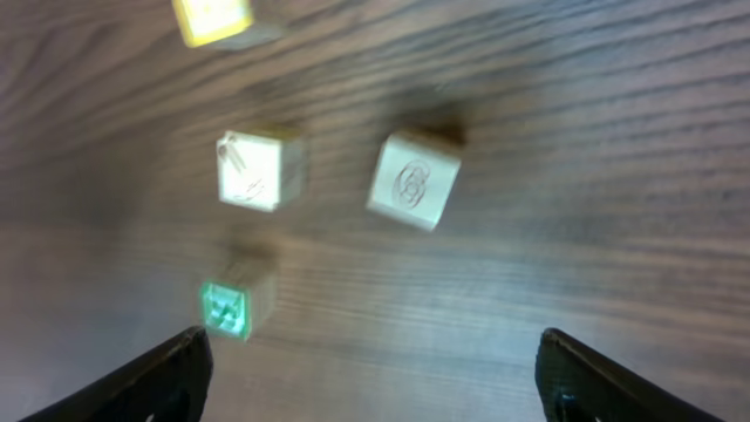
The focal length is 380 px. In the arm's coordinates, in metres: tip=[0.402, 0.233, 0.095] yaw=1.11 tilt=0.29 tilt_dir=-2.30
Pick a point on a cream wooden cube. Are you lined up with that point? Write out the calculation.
Cream wooden cube: pixel (420, 162)
Going straight down, the gripper lands at: (429, 212)
Offset right in the image ≈ -0.001 m
Offset up in the image ≈ 0.031 m
Image right, in the arm's axes = (cos(yaw), sin(yaw)) = (cos(1.11), sin(1.11)) = (0.445, 0.896)
Image up, in the arm's axes = (-sin(yaw), cos(yaw)) = (-0.896, 0.445)
Move = offset right · image right + offset up · image up = -0.001 · (0.445, 0.896) + 0.031 · (-0.896, 0.445) = (-0.028, 0.013) m
Target = tip + move = (0.402, 0.233) + (-0.028, 0.013) = (0.374, 0.246) m
Distance to move = √((-0.028)² + 0.013²) = 0.031 m
Lined up (within 0.02 m)? 0.031 ≥ 0.02, so no
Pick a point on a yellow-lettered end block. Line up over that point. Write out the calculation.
Yellow-lettered end block: pixel (215, 19)
Going straight down, the gripper lands at: (429, 212)
Offset right in the image ≈ -0.087 m
Offset up in the image ≈ 0.084 m
Image right, in the arm's axes = (cos(yaw), sin(yaw)) = (cos(1.11), sin(1.11)) = (0.445, 0.896)
Image up, in the arm's axes = (-sin(yaw), cos(yaw)) = (-0.896, 0.445)
Move = offset right · image right + offset up · image up = -0.087 · (0.445, 0.896) + 0.084 · (-0.896, 0.445) = (-0.114, -0.041) m
Target = tip + move = (0.402, 0.233) + (-0.114, -0.041) = (0.288, 0.192) m
Distance to move = √((-0.114)² + (-0.041)²) = 0.121 m
Lined up before moving (within 0.02 m)? 0.121 ≥ 0.02, so no
